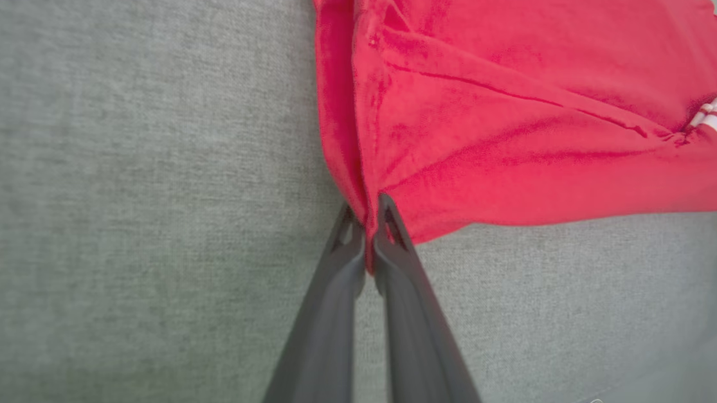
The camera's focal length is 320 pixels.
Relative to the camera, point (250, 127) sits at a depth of 0.11 metres.
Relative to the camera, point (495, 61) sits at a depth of 0.15 metres.
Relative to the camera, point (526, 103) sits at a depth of 0.14 metres.
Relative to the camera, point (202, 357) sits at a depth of 0.11 metres.
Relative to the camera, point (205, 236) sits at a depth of 0.11 metres.
